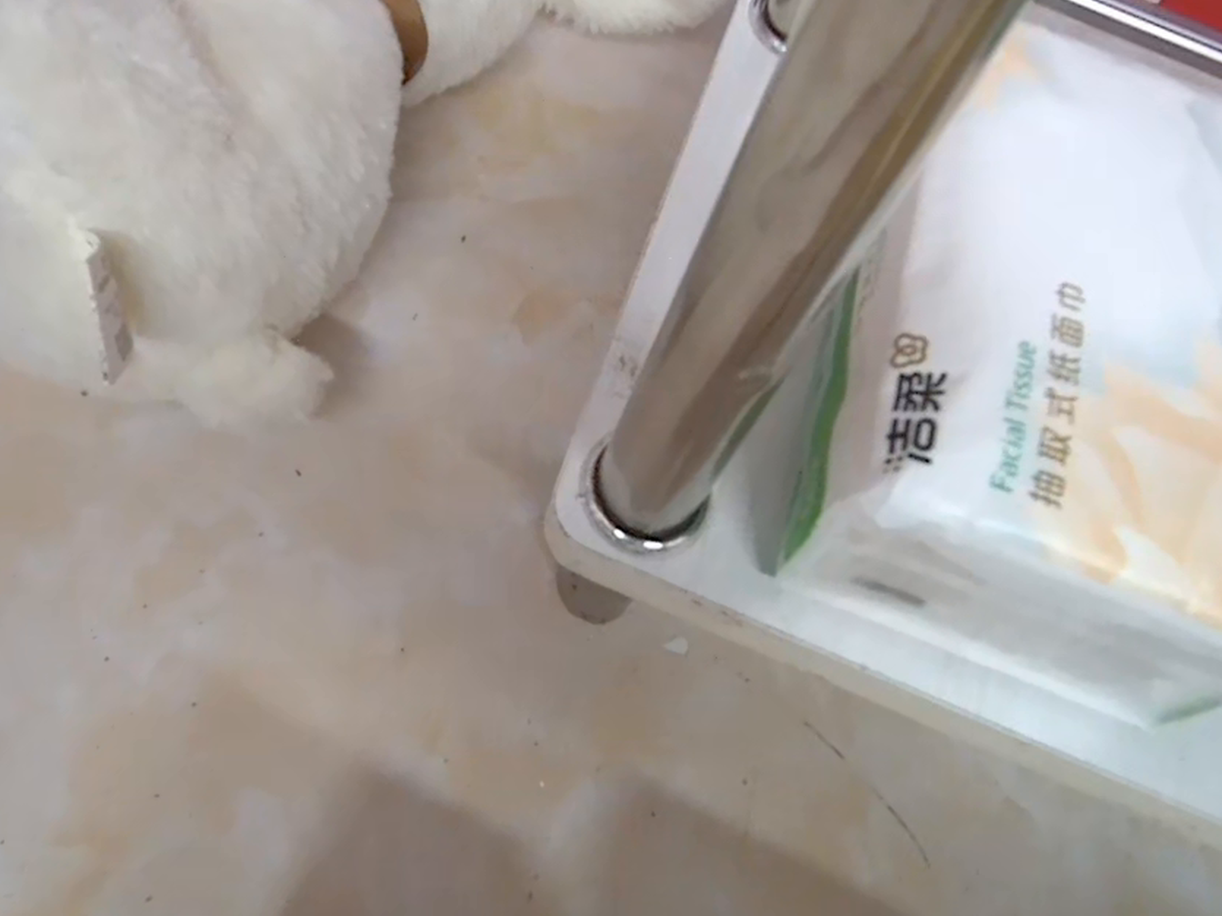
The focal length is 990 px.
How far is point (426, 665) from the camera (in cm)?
27.7
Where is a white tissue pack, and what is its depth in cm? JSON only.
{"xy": [1047, 505], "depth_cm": 18.0}
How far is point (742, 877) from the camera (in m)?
0.264
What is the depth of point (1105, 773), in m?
0.222
